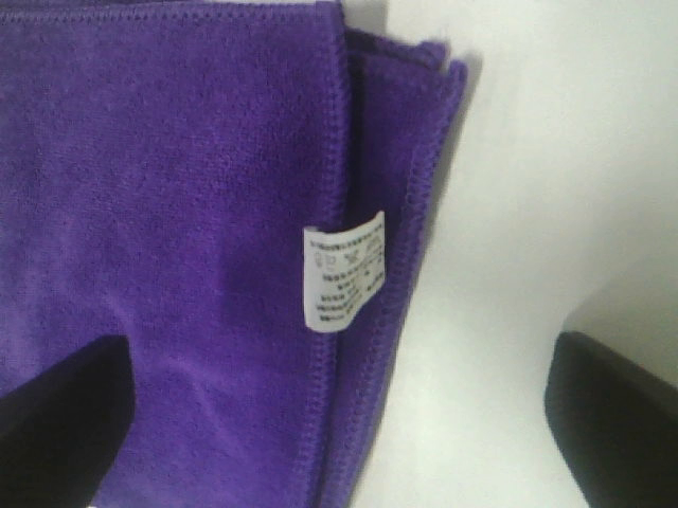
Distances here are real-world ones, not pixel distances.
* **d(the point at (260, 396), the point at (485, 387)):** 66 mm
* **depth to the towel at (168, 242):** 162 mm
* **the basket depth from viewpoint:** Can't see any basket
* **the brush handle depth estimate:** Brush handle not found
* **pixel of the tag:** (344, 273)
